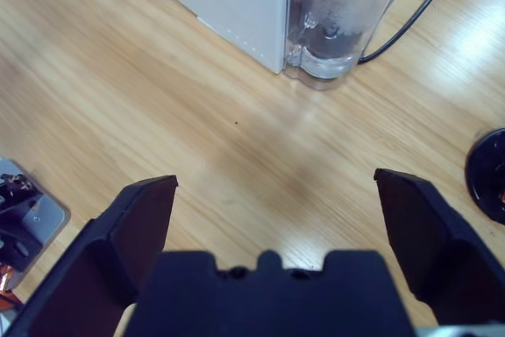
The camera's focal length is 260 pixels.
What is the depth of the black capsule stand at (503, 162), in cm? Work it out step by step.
True size ≈ 10.5 cm
Edges: (503, 128), (503, 224)
Size in the image = 224 − 128 = 96 px
Distance = focal length × true size ÷ size in the image = 260 × 10.5 ÷ 96 = 28.4 cm
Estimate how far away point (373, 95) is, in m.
0.301
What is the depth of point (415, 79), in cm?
30.2
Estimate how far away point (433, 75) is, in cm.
30.2
